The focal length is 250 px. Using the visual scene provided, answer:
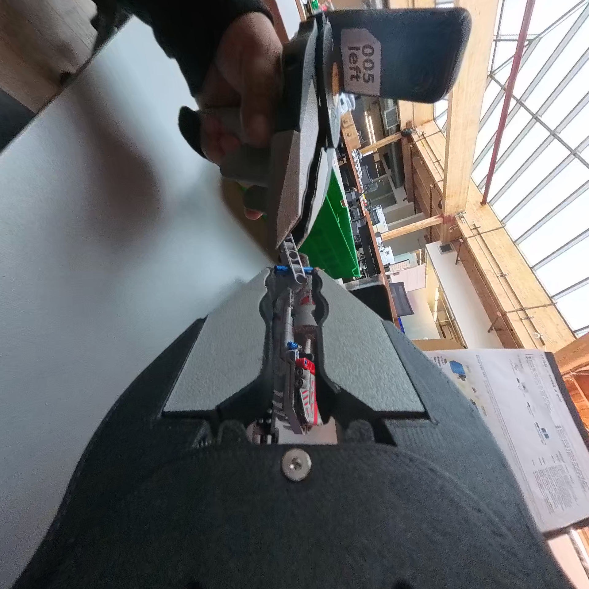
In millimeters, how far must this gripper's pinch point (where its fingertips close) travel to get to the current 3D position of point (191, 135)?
138

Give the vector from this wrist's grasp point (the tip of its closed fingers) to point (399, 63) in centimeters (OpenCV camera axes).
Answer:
(7.0, -13.9, 1.1)

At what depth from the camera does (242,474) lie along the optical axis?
0.158 feet

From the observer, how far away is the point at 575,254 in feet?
15.242

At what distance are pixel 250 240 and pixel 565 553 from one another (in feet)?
23.714

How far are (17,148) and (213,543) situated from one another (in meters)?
0.185

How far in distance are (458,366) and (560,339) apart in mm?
6459

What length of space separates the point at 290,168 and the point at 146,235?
0.383 ft

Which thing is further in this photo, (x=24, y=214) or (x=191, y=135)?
(x=191, y=135)

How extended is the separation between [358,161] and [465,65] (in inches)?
121.39

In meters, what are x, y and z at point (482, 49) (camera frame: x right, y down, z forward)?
(3.065, -4.007, 4.037)

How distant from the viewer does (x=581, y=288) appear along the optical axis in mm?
4569

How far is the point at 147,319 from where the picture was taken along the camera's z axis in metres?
0.162

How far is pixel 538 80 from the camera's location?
4.989 m

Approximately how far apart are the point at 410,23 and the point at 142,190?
205 millimetres

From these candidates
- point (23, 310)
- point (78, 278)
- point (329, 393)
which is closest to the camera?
point (329, 393)

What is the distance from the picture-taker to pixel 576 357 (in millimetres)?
3392

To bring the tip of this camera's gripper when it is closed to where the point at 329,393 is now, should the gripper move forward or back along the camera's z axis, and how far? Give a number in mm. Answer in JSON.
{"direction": "back", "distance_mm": 82}

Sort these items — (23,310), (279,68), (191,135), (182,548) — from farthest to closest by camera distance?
(191,135) > (279,68) > (23,310) > (182,548)

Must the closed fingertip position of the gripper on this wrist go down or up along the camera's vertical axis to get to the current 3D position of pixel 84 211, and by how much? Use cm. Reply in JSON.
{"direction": "up", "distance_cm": 3.4}

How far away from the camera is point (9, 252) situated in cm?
11.0

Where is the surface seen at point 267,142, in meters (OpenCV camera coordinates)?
(-0.017, -0.093, 0.152)

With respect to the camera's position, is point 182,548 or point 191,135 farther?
point 191,135

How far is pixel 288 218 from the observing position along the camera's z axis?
13.9 cm

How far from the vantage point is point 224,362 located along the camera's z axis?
0.077 meters

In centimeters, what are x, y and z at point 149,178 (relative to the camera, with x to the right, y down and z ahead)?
(-11.4, -9.1, 19.4)

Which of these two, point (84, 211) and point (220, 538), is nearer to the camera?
point (220, 538)
